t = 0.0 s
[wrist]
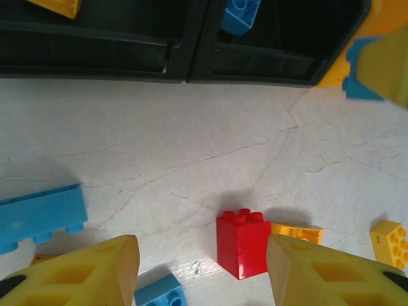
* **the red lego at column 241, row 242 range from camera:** 18 centimetres.
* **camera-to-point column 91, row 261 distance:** 7 centimetres.
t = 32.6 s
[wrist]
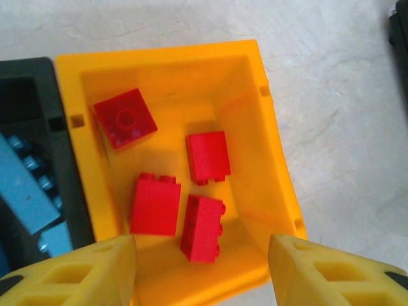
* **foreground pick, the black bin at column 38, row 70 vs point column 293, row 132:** The black bin at column 38, row 70.
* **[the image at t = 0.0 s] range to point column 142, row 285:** 18 centimetres.
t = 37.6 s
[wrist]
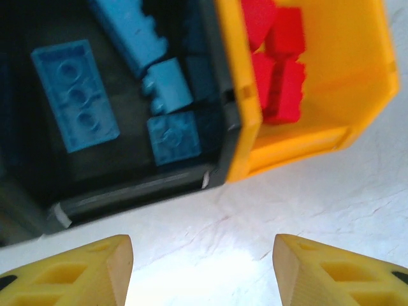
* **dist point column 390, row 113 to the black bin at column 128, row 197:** 29 centimetres.
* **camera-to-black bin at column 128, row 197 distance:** 15 centimetres.
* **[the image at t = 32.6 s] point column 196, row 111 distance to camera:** 22 centimetres.
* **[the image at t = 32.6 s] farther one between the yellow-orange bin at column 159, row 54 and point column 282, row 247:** The yellow-orange bin at column 159, row 54.
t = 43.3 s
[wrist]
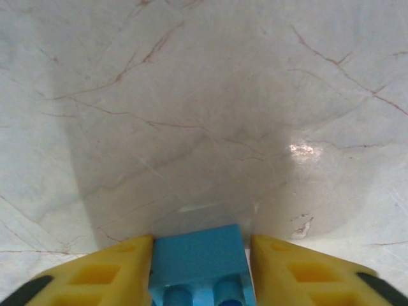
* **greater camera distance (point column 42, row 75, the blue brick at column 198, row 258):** The blue brick at column 198, row 258.
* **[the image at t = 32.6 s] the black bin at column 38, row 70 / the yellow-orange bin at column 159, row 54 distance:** 6 centimetres.
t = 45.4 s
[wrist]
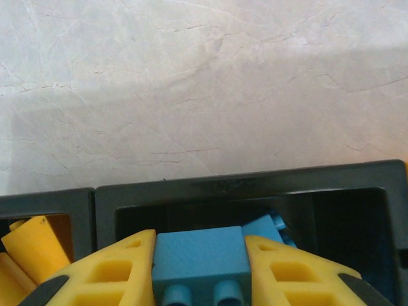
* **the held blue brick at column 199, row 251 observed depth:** 8 centimetres.
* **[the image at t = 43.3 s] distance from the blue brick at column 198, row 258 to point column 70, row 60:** 7 centimetres.
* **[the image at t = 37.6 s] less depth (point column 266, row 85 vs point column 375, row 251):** Point column 266, row 85.
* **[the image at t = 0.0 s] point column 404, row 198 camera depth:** 32 centimetres.
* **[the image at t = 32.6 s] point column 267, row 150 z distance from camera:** 16 centimetres.
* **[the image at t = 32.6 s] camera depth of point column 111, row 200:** 14 centimetres.
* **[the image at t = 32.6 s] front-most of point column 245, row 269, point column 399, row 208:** Point column 245, row 269.
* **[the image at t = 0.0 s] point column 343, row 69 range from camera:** 21 centimetres.
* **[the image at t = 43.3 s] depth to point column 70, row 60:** 6 centimetres.
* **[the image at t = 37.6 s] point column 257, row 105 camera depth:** 13 centimetres.
